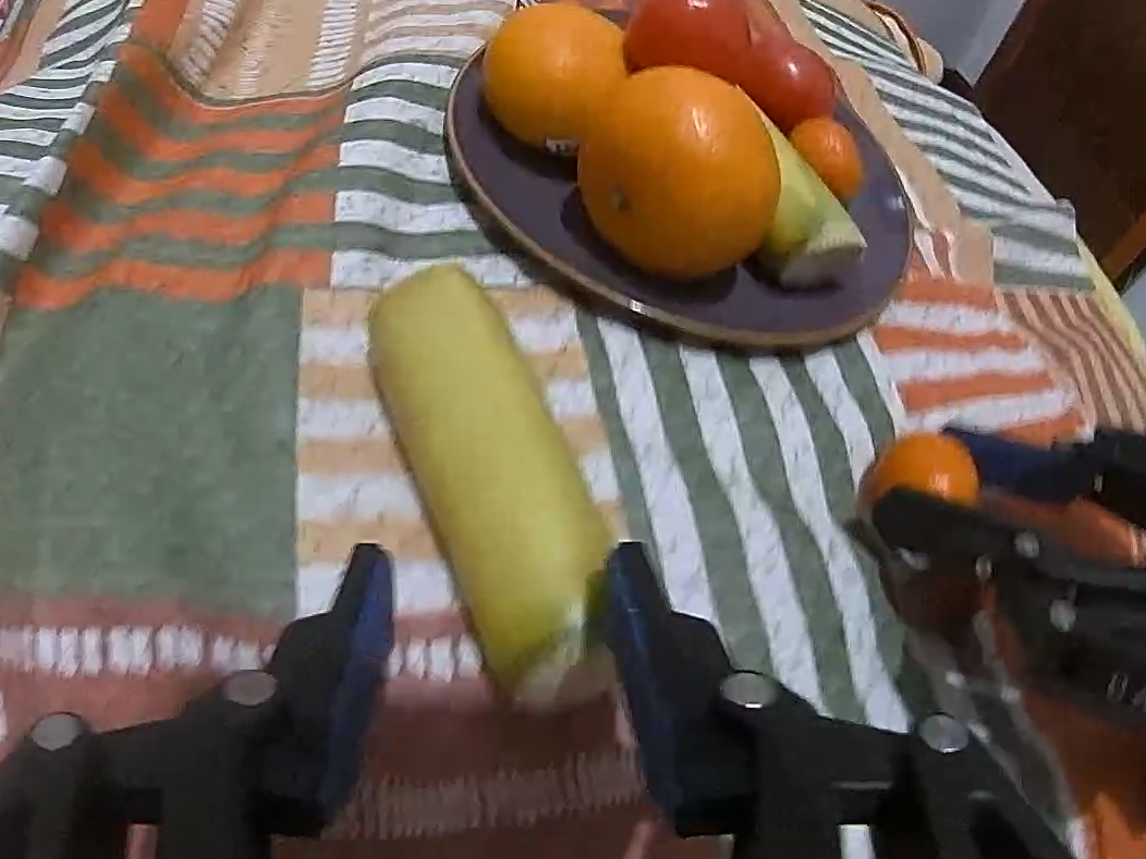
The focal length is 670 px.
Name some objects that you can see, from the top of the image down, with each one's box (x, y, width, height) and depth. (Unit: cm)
- orange fruit: [484, 2, 143, 154]; 20.5 cm
- red tomato: [733, 36, 105, 99]; 23.8 cm
- dark purple plate: [447, 50, 465, 301]; 22.2 cm
- orange fruit: [576, 66, 204, 212]; 17.6 cm
- orange fruit: [789, 118, 75, 86]; 22.6 cm

